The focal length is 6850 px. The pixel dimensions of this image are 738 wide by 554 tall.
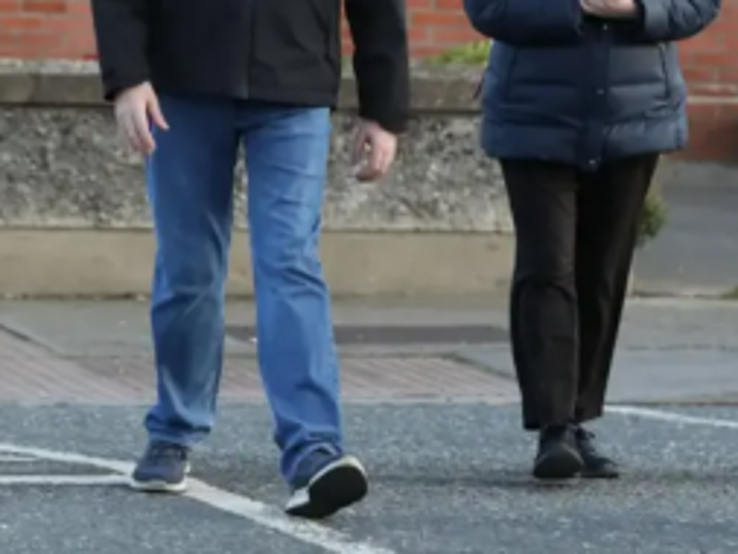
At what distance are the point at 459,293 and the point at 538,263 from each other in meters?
10.5

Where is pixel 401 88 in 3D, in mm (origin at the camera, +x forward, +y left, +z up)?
(15315, -72, 421)

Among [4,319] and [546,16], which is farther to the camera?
[4,319]

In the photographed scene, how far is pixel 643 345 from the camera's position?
24.2 m

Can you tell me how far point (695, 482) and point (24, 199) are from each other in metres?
9.38

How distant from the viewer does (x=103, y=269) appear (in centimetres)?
2609

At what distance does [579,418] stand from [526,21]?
1.12m

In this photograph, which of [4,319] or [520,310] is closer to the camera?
[520,310]

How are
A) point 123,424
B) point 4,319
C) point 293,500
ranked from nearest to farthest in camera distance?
1. point 293,500
2. point 123,424
3. point 4,319

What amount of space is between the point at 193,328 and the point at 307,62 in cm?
76

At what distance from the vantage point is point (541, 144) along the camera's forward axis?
16.1m

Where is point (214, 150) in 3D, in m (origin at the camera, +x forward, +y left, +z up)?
(15.23, 0.34, 0.28)

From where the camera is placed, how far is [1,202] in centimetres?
2599

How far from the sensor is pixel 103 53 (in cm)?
1495

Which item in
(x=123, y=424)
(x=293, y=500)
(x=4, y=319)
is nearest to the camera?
(x=293, y=500)

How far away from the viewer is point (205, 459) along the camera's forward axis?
57.0 feet

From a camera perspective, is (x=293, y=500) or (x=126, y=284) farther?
(x=126, y=284)

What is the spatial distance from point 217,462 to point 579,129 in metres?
1.69

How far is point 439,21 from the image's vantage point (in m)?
37.7

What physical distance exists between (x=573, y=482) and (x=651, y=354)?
23.2ft

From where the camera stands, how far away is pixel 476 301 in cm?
2656

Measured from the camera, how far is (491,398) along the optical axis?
841 inches

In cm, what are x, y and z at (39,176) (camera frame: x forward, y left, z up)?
(2602, 125, 38)
